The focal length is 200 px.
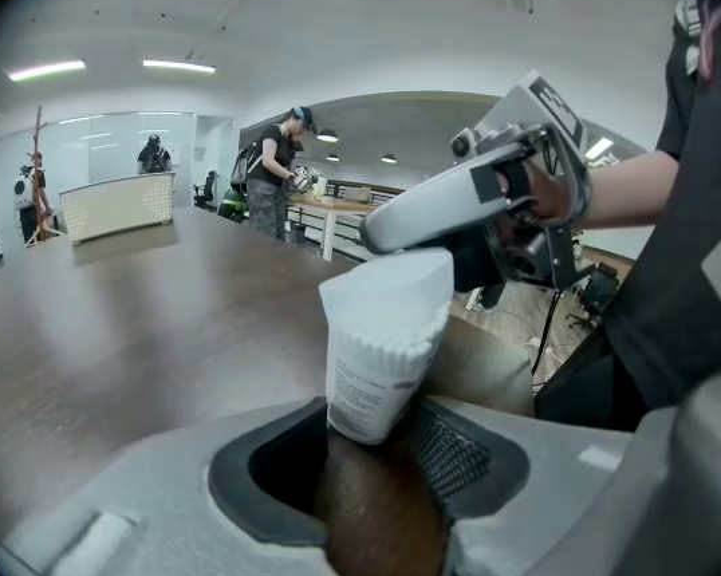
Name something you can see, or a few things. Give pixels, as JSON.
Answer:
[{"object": "lid", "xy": [387, 285]}, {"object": "container", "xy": [375, 359]}]

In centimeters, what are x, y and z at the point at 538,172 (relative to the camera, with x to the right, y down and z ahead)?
(11.7, -8.0, 9.8)

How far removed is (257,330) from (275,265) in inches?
5.85

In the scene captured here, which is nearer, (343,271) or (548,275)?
(548,275)

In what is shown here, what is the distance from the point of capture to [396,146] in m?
4.230

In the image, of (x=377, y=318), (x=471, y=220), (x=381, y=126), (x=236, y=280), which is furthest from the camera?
(x=381, y=126)

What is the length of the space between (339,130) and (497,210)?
19.024 feet

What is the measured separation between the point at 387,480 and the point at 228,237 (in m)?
0.472

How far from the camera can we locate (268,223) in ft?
5.117

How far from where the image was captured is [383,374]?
8.1 cm

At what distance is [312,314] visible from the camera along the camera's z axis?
0.199 meters

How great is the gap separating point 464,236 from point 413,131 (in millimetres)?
5205

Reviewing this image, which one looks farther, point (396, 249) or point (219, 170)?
point (219, 170)

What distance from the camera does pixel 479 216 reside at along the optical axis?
94mm

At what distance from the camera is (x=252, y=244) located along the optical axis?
368 millimetres

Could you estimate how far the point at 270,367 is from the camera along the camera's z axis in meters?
0.133

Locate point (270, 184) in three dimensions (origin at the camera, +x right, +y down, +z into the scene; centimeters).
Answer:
(-68.8, -78.8, 139.5)

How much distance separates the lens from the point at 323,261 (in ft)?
1.087
